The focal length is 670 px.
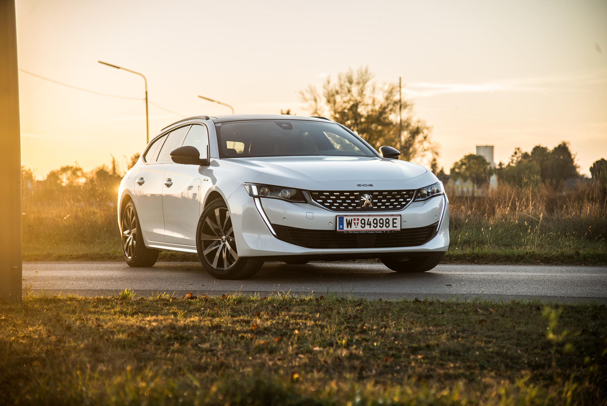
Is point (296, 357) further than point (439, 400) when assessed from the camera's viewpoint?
Yes

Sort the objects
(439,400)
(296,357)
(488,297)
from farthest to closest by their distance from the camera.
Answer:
1. (488,297)
2. (296,357)
3. (439,400)

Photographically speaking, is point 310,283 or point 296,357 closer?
point 296,357

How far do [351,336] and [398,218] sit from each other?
2.96 meters

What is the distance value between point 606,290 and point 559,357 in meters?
3.27

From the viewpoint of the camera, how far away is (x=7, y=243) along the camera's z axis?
485cm

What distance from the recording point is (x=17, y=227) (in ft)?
16.0

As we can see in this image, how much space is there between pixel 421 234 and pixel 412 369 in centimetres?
383

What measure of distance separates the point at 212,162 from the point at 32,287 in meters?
2.22

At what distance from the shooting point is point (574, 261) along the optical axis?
8.91 metres

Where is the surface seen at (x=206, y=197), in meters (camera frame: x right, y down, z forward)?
(-1.01, -0.06, 6.99)

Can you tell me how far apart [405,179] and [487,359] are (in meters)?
3.64

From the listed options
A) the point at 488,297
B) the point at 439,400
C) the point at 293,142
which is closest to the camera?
the point at 439,400

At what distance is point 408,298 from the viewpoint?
210 inches

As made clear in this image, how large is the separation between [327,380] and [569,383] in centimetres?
96

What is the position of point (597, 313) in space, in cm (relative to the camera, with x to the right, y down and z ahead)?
(193, 73, 442)

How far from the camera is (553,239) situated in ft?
36.0

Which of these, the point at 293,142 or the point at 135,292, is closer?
the point at 135,292

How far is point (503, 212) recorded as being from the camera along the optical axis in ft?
41.5

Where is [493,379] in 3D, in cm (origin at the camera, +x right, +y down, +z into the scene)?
(78, 73, 277)

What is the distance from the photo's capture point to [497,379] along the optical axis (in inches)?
109

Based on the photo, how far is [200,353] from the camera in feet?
10.7

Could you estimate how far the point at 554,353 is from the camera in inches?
126
